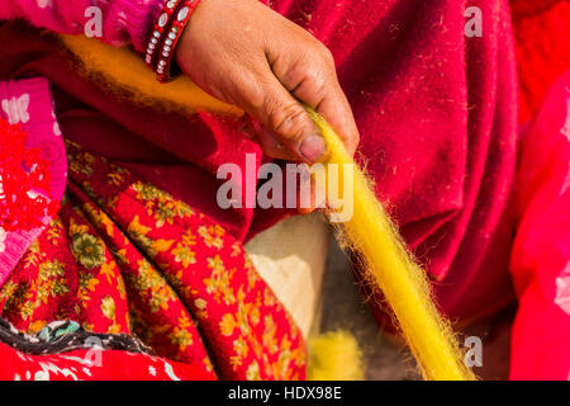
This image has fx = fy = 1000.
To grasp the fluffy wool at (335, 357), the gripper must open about 2 inches.
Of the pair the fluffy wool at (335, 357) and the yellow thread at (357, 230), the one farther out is the fluffy wool.
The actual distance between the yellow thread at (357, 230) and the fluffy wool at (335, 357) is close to 10 inches.
